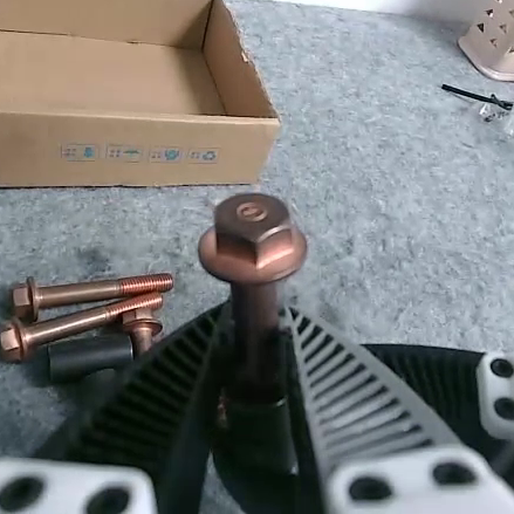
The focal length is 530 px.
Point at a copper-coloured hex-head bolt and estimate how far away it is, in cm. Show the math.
Pixel: (144, 329)
Edge pixels: (130, 335), (158, 320)
Size in the image = sqrt((158 - 130)^2 + (335 - 320)^2) = 32 px
True size: about 1.3 cm
Distance from the camera = focal length * true size / size in the image = 530 * 1.3 / 32 = 21.5 cm
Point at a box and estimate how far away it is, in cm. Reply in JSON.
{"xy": [123, 80], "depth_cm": 33.2}
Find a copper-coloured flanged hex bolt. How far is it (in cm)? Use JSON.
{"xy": [19, 338], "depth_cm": 21.3}
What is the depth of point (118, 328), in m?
0.236
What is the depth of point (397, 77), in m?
0.431
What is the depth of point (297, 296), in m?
0.272
